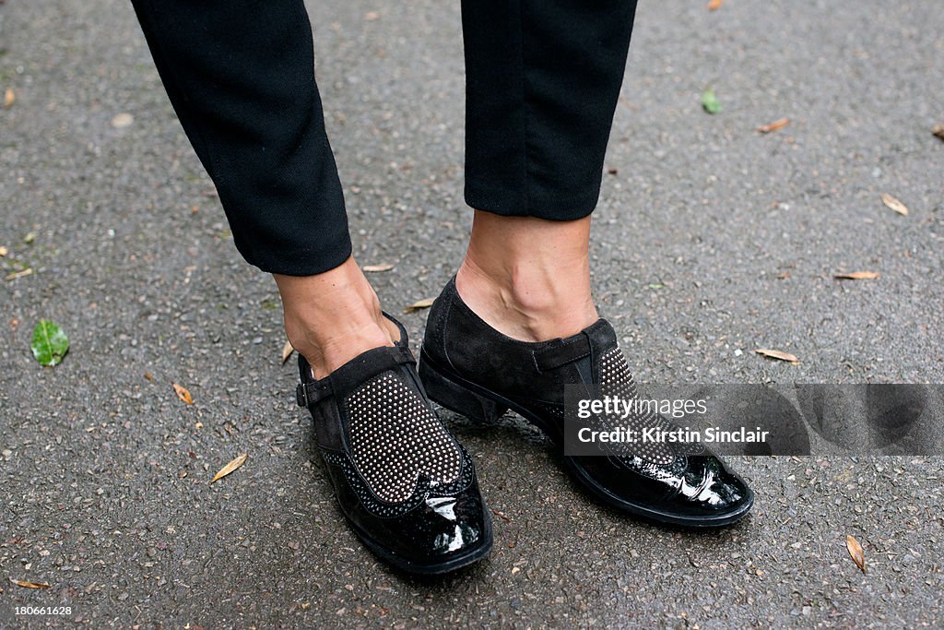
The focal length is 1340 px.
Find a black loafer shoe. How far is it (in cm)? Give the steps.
Location: (538, 398)
Edges: (428, 321), (742, 517)
Size in the image = √((742 - 428)² + (517 - 321)²) = 370 px
Physical size ≈ 22.2 cm
Distance = focal length · physical size / size in the image = 1340 · 22.2 / 370 = 80.4 cm
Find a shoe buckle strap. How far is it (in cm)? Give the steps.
Location: (327, 388)
Edges: (296, 398), (411, 352)
Size in the image = √((411 - 296)² + (398 - 352)²) = 124 px
Physical size ≈ 7.5 cm
Distance = focal length · physical size / size in the image = 1340 · 7.5 / 124 = 81.0 cm
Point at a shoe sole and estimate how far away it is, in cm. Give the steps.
Location: (498, 406)
Edges: (418, 369), (726, 525)
Size in the image = √((726 - 418)² + (525 - 369)²) = 345 px
Physical size ≈ 21.7 cm
Distance = focal length · physical size / size in the image = 1340 · 21.7 / 345 = 84.3 cm
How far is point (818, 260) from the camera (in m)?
1.017
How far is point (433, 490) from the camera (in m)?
0.764
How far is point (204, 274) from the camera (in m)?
1.027
